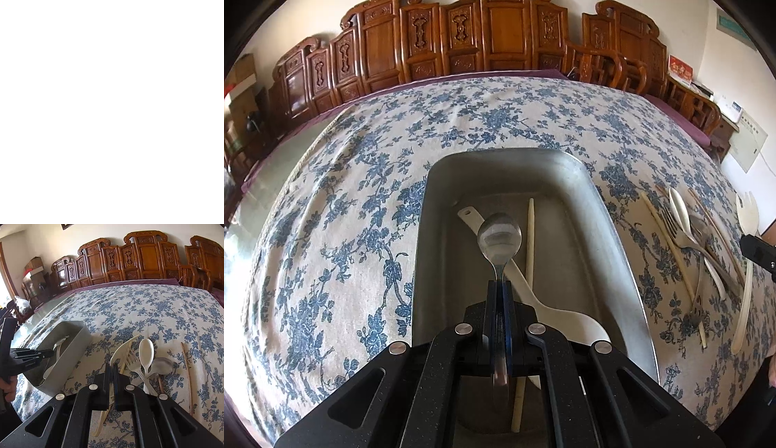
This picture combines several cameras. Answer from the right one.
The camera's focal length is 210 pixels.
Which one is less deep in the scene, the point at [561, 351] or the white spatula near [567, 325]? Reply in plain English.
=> Should be the point at [561, 351].
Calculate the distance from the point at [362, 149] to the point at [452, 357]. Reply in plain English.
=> Roughly 35.1 centimeters in a straight line.
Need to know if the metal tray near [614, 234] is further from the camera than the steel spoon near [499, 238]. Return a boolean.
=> false
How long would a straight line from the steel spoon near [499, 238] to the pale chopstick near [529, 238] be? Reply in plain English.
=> About 4.2 centimeters.
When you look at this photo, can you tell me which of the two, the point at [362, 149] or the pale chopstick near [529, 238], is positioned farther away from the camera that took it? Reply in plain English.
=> The point at [362, 149] is more distant.
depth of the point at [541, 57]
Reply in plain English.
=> Depth: 85.7 centimeters.
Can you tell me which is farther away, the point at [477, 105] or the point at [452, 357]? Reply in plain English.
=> The farther one is the point at [477, 105].
